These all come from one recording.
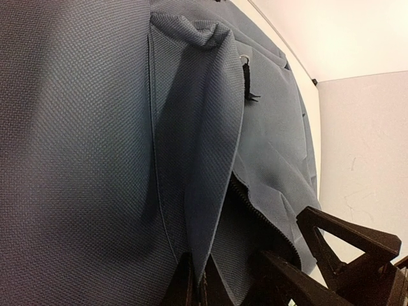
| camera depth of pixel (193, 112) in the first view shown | 10.1 cm |
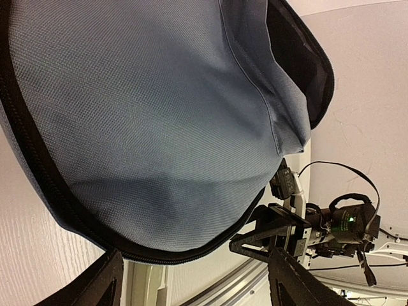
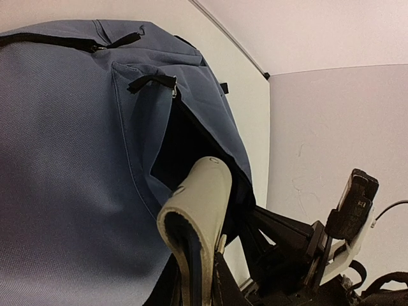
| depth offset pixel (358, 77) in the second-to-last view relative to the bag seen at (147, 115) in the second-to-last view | 47.4 cm |
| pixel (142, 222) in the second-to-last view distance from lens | 11.3 cm |
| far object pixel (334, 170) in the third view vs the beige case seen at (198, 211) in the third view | Pixel (334, 170) in the third view |
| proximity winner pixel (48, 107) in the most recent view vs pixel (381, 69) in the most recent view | Pixel (48, 107) in the most recent view |
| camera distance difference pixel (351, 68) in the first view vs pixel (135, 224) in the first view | 48.0 cm |
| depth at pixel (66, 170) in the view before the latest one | 8.6 cm |
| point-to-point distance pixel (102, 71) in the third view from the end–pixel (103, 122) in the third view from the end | 2.1 cm |
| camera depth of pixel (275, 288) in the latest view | 15.9 cm |
